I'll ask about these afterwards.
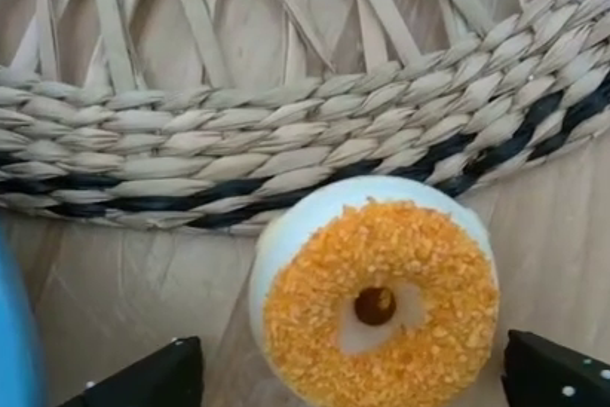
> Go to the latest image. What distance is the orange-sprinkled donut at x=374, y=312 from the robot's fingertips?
1.8 cm
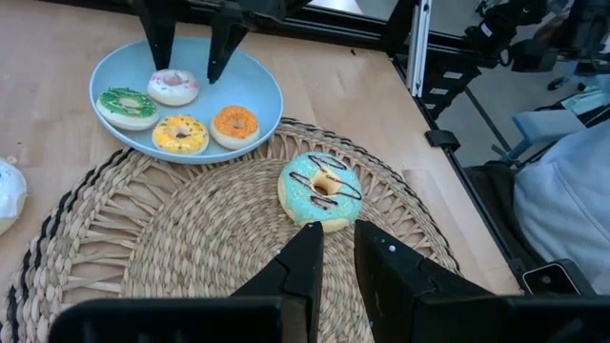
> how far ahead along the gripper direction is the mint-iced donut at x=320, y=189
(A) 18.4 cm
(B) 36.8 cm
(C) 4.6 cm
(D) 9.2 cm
A
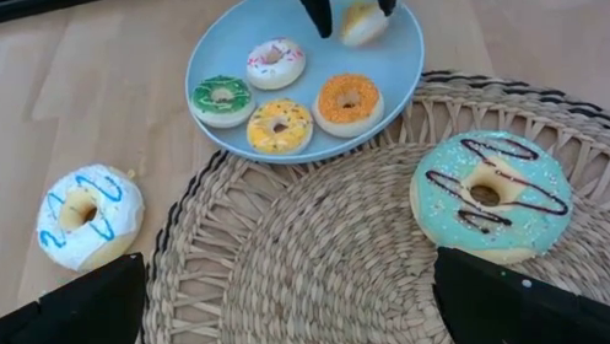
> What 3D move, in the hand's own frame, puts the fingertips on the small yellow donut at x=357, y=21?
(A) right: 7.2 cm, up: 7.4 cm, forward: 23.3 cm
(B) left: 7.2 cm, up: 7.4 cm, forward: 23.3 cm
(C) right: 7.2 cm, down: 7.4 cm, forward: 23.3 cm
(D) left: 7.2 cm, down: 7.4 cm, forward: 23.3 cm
A
